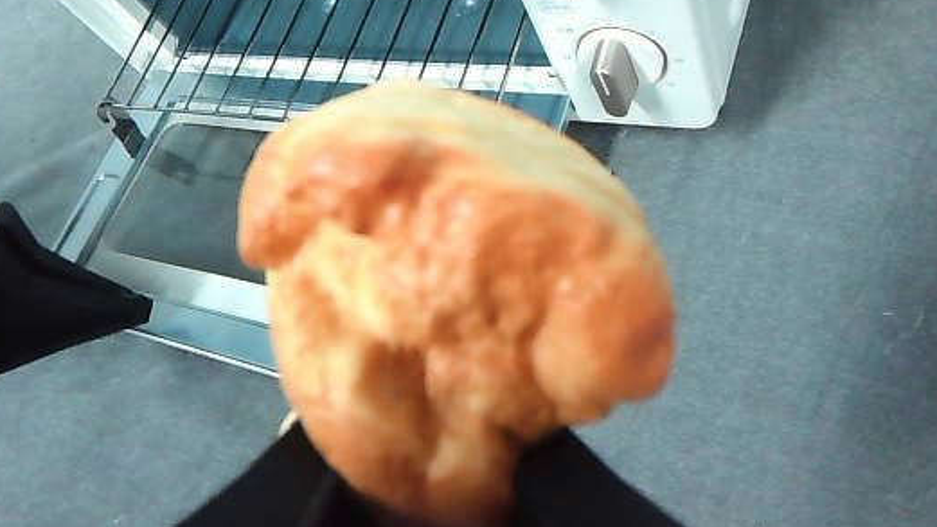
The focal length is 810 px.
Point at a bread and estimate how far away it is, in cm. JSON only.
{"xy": [454, 313], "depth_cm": 7.8}
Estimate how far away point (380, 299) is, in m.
0.08
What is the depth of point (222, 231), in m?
0.48
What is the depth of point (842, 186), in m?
0.35
